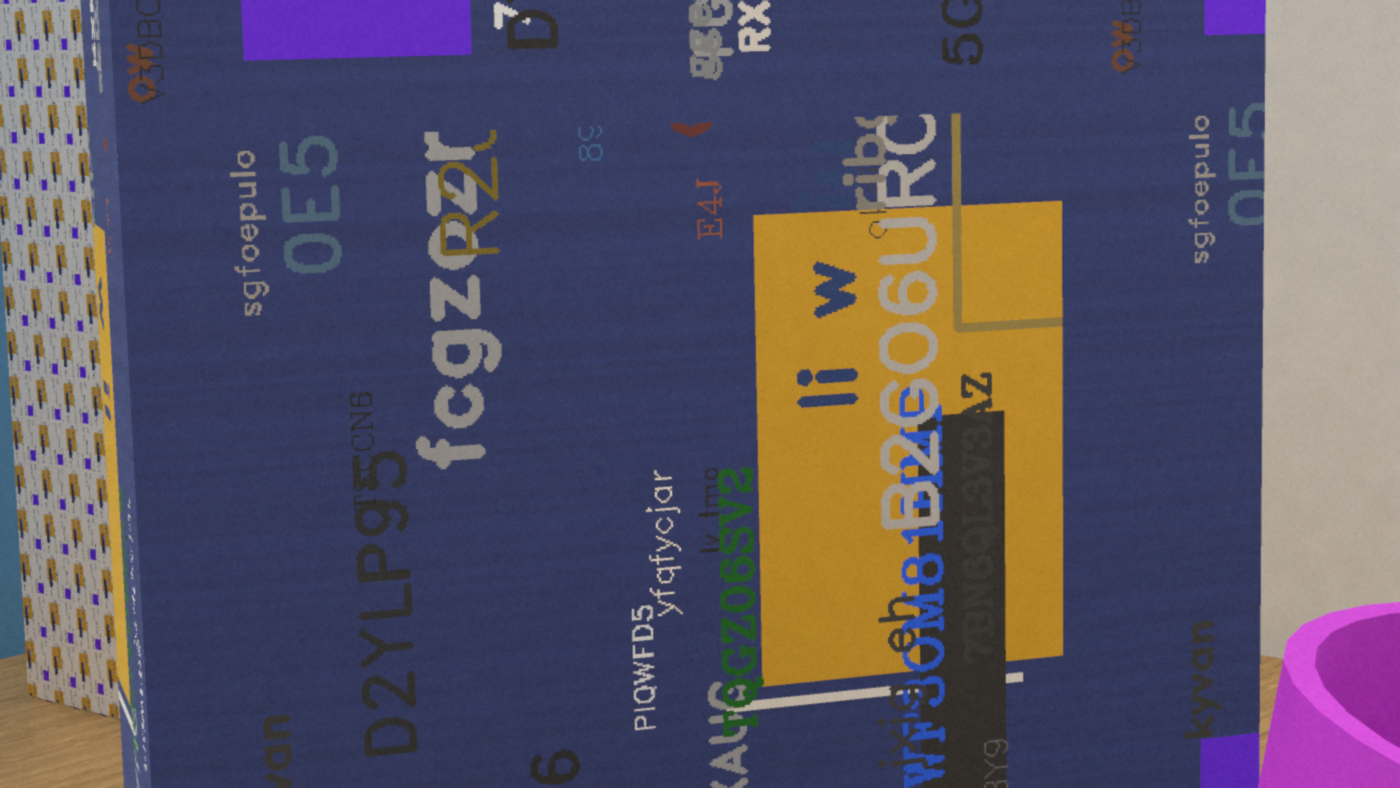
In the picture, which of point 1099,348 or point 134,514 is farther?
point 1099,348

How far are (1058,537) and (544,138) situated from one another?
12.7cm

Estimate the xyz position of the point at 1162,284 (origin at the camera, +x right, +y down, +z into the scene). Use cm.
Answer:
(8.9, -2.1, 50.3)

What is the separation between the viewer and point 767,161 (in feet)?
1.560

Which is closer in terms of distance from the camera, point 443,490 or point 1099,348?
point 443,490

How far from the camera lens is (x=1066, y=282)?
0.497m

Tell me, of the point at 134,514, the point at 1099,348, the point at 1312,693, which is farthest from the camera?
the point at 1099,348

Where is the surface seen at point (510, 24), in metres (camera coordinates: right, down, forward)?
(-0.033, -0.064, 0.458)

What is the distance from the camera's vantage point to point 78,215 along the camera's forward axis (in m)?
3.393

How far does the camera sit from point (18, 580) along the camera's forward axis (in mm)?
3842

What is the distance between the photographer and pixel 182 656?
1.491ft

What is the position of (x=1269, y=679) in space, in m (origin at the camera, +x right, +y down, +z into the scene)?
(0.771, 0.387, 3.552)

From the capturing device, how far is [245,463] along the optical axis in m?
0.453

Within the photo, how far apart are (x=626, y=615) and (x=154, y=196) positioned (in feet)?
0.373

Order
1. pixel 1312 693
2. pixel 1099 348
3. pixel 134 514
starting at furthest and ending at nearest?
pixel 1099 348, pixel 134 514, pixel 1312 693

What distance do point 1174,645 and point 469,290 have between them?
0.159 m

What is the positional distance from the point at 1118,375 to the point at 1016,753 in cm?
7.6

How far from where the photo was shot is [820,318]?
0.483 m

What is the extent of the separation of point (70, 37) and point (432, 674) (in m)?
3.029

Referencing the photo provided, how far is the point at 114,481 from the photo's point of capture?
0.486m

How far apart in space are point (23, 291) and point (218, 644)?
3.150 metres

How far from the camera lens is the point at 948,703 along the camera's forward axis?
501mm
